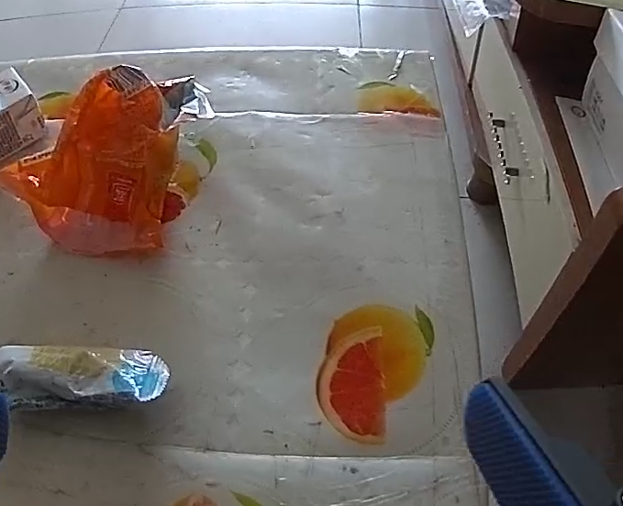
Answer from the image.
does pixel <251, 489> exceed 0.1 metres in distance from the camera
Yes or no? Yes.
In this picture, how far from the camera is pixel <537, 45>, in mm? Around 683 millimetres.
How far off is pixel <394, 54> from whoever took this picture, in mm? Around 412 millimetres.
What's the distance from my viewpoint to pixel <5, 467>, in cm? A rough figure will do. Around 23 centimetres.
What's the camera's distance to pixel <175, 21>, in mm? Around 1222 millimetres.
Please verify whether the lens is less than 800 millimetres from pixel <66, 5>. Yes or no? No.
